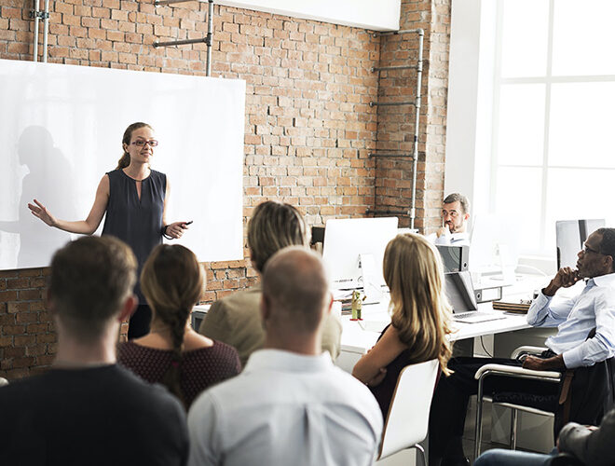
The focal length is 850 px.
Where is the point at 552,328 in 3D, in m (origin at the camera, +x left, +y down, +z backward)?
(-1.47, 0.57, -5.13)

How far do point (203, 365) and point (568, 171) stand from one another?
20.0 ft

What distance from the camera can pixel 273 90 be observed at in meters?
7.18

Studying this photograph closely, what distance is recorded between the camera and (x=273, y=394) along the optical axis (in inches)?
68.5

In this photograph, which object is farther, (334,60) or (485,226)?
(334,60)

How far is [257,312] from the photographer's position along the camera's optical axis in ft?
8.81

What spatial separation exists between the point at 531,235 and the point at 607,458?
5.67 m

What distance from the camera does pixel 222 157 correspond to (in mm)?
6332

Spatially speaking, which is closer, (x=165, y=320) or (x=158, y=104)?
(x=165, y=320)

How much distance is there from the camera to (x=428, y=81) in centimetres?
779

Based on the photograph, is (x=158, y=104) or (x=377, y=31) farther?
(x=377, y=31)

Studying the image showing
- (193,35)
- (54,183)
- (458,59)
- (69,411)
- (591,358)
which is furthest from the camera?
(458,59)

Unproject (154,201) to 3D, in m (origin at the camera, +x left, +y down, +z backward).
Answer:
(0.87, -0.18, -4.87)

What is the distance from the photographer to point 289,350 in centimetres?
179

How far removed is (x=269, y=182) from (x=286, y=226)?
4465 millimetres

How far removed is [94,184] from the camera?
5543mm

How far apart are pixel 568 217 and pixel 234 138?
3.26m

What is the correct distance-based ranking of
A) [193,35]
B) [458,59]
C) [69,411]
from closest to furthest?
[69,411]
[193,35]
[458,59]

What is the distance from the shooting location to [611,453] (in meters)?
2.41

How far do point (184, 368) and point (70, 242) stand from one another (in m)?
0.68

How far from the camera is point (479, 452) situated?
4145 millimetres

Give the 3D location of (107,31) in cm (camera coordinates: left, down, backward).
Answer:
(140, -142, -600)

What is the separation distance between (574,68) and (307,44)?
2388 mm
